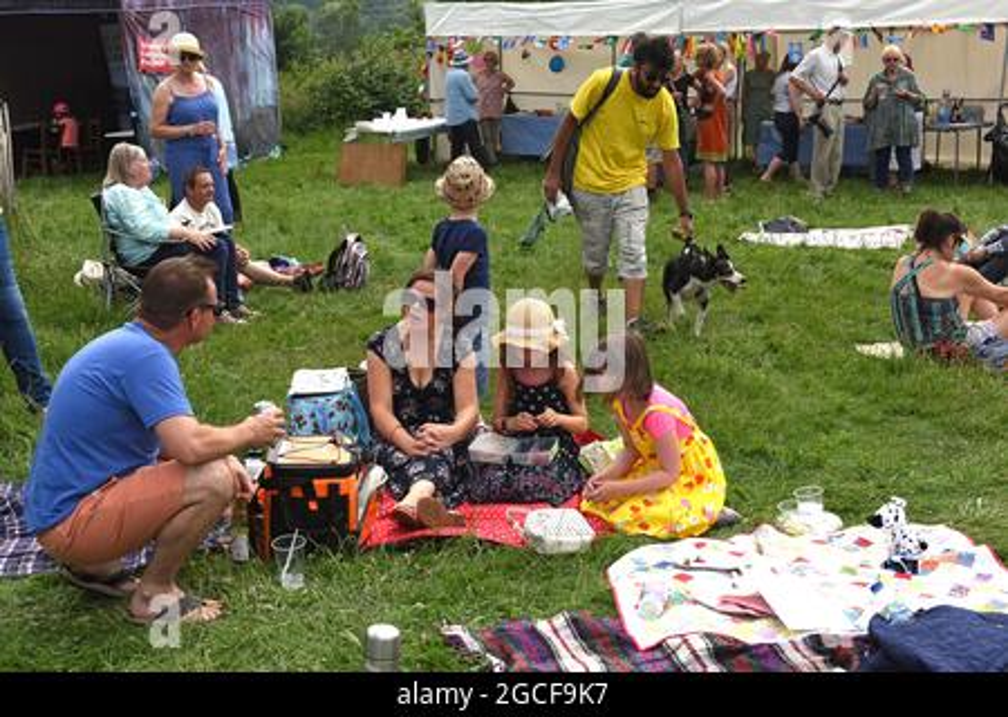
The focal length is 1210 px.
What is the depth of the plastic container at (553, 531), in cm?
428.9
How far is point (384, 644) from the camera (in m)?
2.919
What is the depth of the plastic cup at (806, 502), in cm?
446.9
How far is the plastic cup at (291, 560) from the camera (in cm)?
397.7
